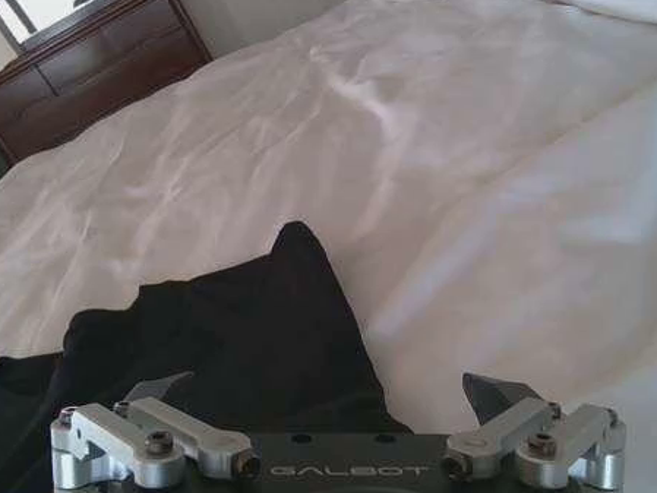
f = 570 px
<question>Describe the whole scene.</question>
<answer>A wide bed covered in pale, slightly wrinkled bedding fills most of the view, with a piece of black fabric lying on it. Dark brown wooden furniture stands in the top left corner. A silver and black gripper marked GALBOT is visible along the bottom edge.</answer>
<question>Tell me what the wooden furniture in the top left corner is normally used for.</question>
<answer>It is normally used for storing clothes and other belongings.</answer>
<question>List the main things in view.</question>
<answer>Bed, dark cloth, wooden furniture, robot gripper</answer>
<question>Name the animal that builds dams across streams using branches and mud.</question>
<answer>The beaver</answer>
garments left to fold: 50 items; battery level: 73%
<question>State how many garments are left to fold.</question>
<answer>There are 50 items left to fold.</answer>
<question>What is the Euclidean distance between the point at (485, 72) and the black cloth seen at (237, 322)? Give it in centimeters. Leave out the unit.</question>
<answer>33</answer>
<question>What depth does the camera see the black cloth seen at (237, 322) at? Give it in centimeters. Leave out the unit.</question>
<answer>39</answer>
